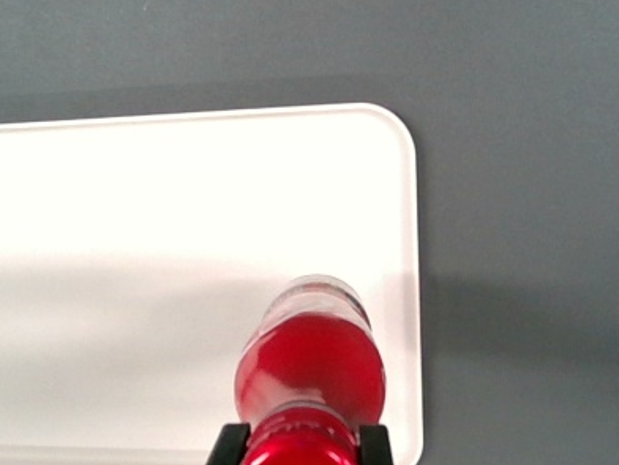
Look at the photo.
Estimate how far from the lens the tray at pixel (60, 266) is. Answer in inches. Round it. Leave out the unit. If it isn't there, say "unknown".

17

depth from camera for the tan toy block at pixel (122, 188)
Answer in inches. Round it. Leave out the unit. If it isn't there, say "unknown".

unknown

